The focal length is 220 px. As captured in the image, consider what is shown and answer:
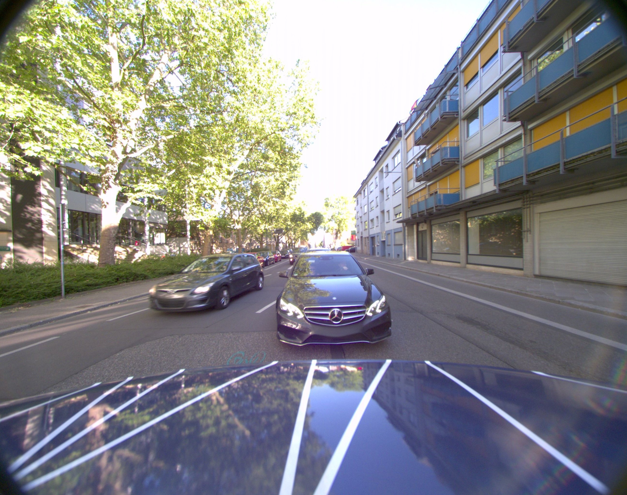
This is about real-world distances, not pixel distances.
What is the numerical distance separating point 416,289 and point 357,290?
19.5ft

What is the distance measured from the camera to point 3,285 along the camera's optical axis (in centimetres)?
658

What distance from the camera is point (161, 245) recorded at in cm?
3050

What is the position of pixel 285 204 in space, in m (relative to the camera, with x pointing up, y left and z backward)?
(7.84, 4.95, -37.77)

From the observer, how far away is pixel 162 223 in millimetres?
30777

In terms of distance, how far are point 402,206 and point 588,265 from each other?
15625 mm

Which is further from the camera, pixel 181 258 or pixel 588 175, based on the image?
pixel 181 258

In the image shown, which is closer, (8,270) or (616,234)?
(616,234)

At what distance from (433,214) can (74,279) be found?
18.3m

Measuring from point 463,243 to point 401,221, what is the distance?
288 inches

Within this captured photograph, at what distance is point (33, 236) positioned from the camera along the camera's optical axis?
13008 millimetres

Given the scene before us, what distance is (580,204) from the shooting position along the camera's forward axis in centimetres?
729

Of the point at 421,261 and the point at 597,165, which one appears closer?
the point at 597,165

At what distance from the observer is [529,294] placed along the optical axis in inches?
273

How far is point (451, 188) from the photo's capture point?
14.1 metres

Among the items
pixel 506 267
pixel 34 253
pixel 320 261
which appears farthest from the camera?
pixel 34 253

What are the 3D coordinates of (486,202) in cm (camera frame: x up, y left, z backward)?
(231, -834, -1067)

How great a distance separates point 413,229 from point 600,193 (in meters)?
14.2

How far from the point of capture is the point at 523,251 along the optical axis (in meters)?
9.16

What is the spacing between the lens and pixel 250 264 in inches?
321

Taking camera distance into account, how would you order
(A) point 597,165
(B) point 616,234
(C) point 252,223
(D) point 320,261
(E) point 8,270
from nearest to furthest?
(D) point 320,261 → (A) point 597,165 → (B) point 616,234 → (E) point 8,270 → (C) point 252,223

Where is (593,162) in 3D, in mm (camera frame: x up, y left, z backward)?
(2311, -7336, -5789)

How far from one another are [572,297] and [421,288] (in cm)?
400
